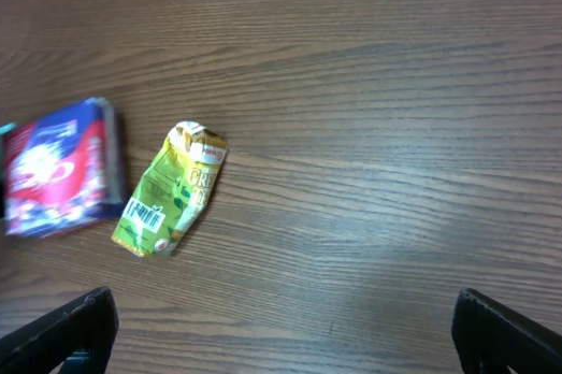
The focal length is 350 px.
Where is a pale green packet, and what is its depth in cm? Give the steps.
Pixel: (168, 202)
Edges: (136, 254), (209, 131)
Span in pixels = √((209 - 136)² + (254 - 131)²) = 143 px
Real span ≈ 13.2 cm
Depth = focal length × real span / span in pixels = 350 × 13.2 / 143 = 32.3 cm
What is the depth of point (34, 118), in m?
0.452
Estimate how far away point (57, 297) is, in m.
0.398
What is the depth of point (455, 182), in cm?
30.2
